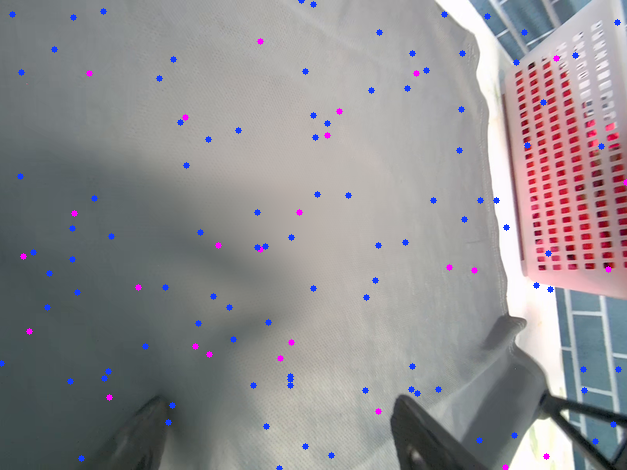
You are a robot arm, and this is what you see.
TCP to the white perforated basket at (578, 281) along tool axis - 20.1cm.
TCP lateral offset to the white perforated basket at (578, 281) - 36.2cm right.
